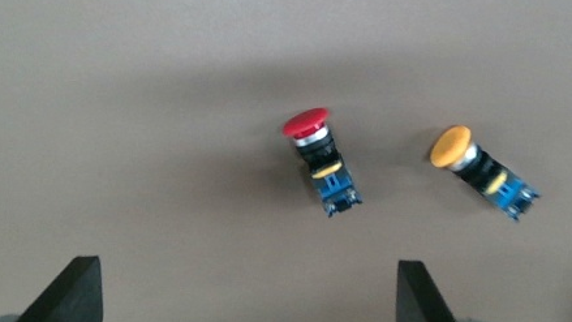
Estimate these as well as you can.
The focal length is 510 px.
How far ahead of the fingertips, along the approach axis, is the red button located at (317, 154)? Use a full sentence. Counting only the direction the gripper points, the red button located at (317, 154) is ahead of the jaw tips by 22.1 cm.
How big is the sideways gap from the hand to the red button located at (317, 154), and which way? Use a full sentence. The lateral shift required before the jaws line up with the red button located at (317, 154) is 3.6 cm right.
